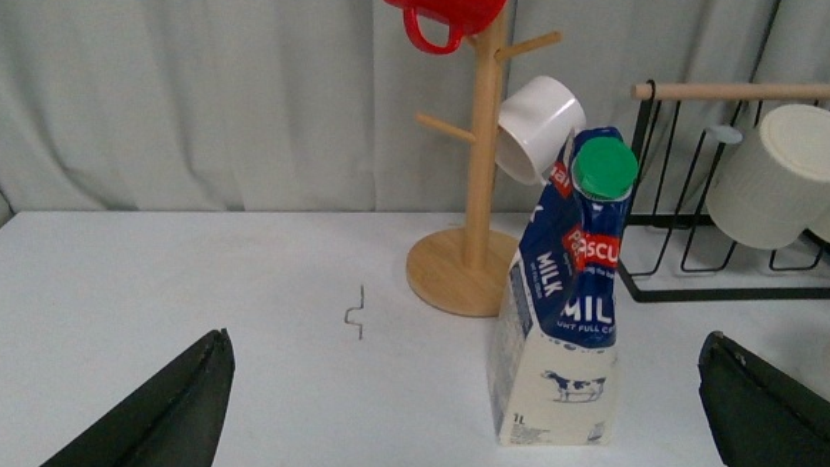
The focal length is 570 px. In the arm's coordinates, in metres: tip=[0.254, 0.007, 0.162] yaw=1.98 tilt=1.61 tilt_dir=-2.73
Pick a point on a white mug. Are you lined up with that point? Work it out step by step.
White mug: at (795, 163)
Going straight down, the gripper lands: below the image
Error right in the image ≈ 0.278 m
Error up in the image ≈ 0.298 m
Image right, in the arm's axes = (cos(yaw), sin(yaw)) = (cos(1.98), sin(1.98)) = (-0.398, 0.917)
Image up, in the arm's axes = (-sin(yaw), cos(yaw)) = (-0.917, -0.398)
Move = error right × image right + error up × image up = 0.278 × (-0.398, 0.917) + 0.298 × (-0.917, -0.398) = (-0.384, 0.136) m
Goal = tip + move = (0.254, 0.007) + (-0.384, 0.136) = (-0.130, 0.143) m
Distance to move = √((-0.384)² + 0.136²) = 0.407 m
Lined up (within 0.02 m)? 0.407 ≥ 0.02, so no
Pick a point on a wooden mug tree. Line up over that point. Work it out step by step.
Wooden mug tree: at (458, 264)
Going straight down, the gripper lands: below the image
Error right in the image ≈ 0.049 m
Error up in the image ≈ 0.367 m
Image right, in the arm's axes = (cos(yaw), sin(yaw)) = (cos(1.98), sin(1.98)) = (-0.398, 0.917)
Image up, in the arm's axes = (-sin(yaw), cos(yaw)) = (-0.917, -0.398)
Move = error right × image right + error up × image up = 0.049 × (-0.398, 0.917) + 0.367 × (-0.917, -0.398) = (-0.356, -0.101) m
Goal = tip + move = (0.254, 0.007) + (-0.356, -0.101) = (-0.102, -0.094) m
Distance to move = √((-0.356)² + (-0.101)²) = 0.370 m
Lined up already (within 0.02 m)? 0.370 ≥ 0.02, so no
